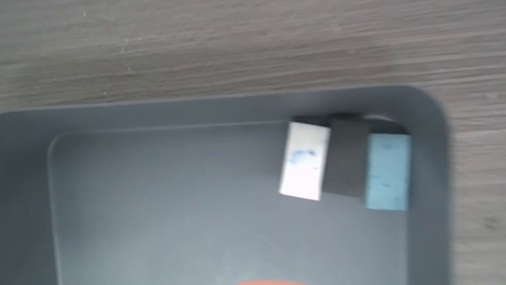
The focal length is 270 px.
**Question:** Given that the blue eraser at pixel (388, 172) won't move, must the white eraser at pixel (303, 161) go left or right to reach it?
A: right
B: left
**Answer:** A

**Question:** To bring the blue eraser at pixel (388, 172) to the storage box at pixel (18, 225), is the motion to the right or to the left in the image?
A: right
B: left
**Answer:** B

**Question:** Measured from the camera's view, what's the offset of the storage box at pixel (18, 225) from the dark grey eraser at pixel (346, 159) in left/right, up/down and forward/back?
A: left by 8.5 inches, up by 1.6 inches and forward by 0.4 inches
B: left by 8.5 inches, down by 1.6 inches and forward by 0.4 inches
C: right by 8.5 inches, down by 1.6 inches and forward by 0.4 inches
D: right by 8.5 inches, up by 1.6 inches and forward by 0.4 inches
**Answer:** B

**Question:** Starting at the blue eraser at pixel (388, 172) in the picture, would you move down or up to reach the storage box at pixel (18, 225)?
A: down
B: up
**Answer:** A

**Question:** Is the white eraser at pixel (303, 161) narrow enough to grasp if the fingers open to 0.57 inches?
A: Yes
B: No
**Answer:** B

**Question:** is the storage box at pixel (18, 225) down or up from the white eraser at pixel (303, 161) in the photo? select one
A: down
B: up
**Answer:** A

